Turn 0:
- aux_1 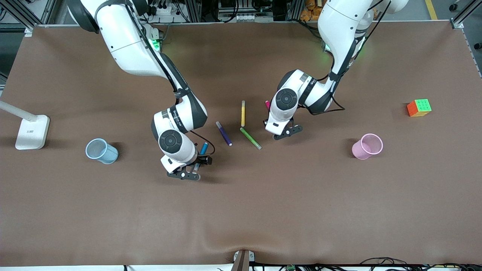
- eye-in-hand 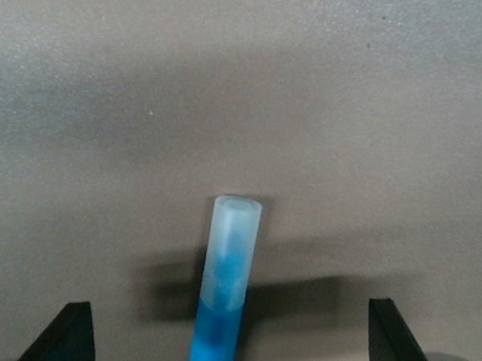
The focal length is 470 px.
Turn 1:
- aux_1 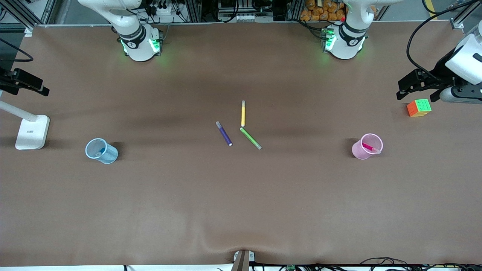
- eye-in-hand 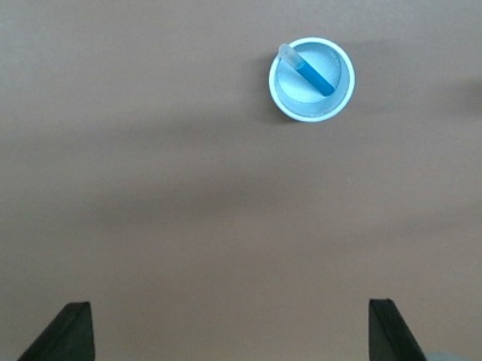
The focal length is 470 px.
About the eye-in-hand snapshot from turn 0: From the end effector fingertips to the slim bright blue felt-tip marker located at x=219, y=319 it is 14 mm.
